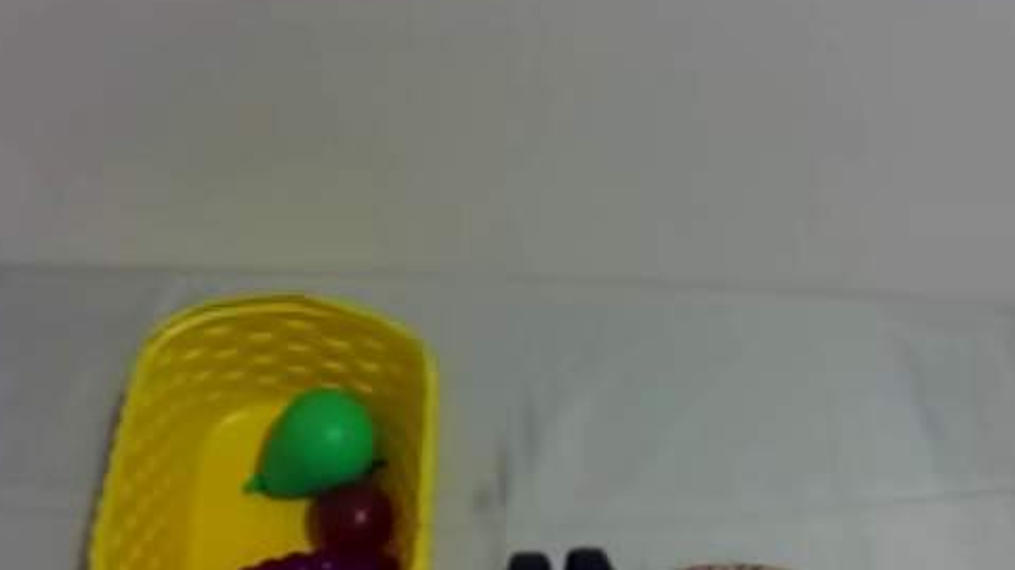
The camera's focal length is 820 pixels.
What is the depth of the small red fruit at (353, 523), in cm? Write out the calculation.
Actual span ≈ 4.4 cm
Edge pixels: (353, 484), (353, 552)
Apparent span = 552 - 484 = 68 px
Depth = focal length · actual span / apparent span = 820 · 4.4 / 68 = 53.1 cm
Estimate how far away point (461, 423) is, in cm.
61.2
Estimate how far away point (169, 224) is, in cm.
62.1
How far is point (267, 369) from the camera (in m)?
0.550
